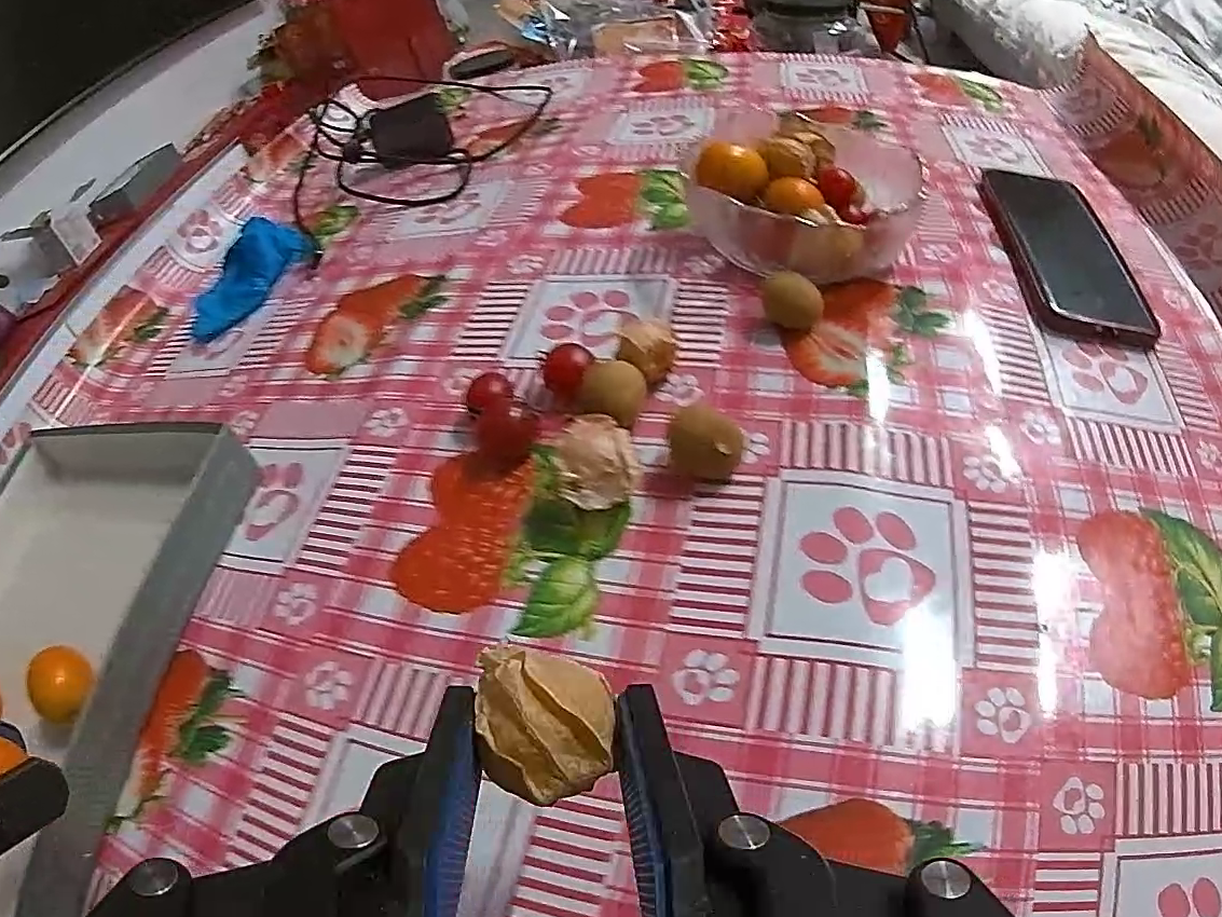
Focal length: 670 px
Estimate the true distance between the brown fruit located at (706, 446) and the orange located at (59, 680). 0.273m.
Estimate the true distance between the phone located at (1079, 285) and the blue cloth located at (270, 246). 0.491m.
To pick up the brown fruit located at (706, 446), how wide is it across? 0.028m.
